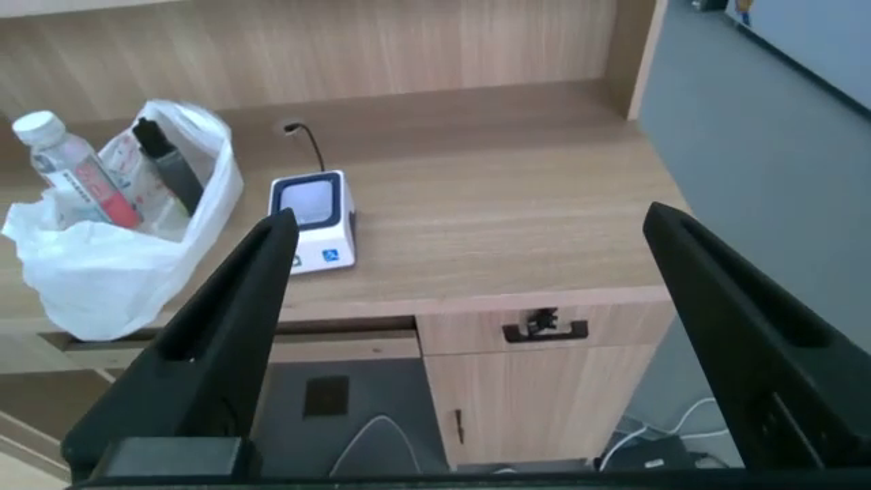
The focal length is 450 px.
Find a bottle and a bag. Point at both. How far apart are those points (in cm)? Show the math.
Bottle: pixel (64, 161), depth ≈ 47.5 cm
Bag: pixel (106, 271), depth ≈ 43.9 cm
Offset across the image ≈ 13.7 cm
Depth offset = 47.5 − 43.9 = 3.6 cm
Distance = √(offset across the image² + depth offset²) = √(13.7² + 3.6²) = 14.2 cm
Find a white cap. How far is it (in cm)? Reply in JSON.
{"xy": [37, 128], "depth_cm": 45.4}
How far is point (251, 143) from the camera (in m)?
0.640
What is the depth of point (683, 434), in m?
1.085
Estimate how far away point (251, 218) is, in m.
0.553
